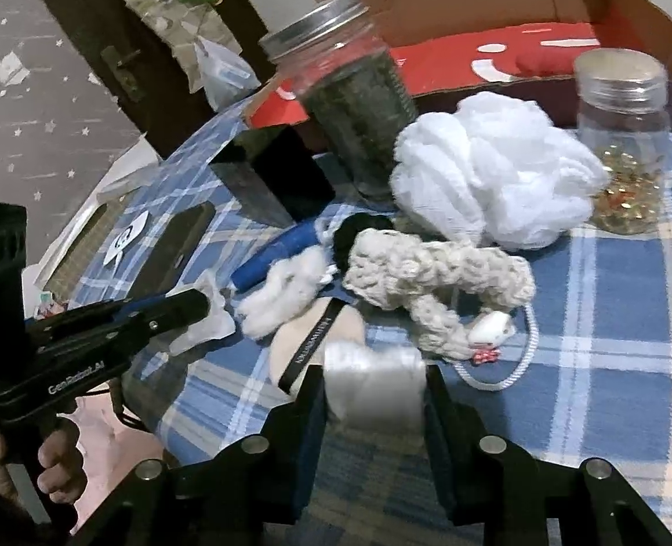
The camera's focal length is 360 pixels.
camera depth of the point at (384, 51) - 15.6 centimeters
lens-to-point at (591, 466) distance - 5.5 centimeters
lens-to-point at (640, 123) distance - 8.8 centimeters
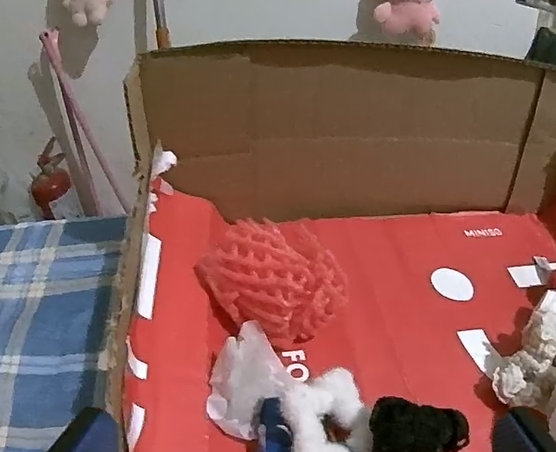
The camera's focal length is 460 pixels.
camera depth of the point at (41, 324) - 26.3 centimeters
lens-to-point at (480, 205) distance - 35.3 centimeters
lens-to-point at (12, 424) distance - 20.5 centimeters
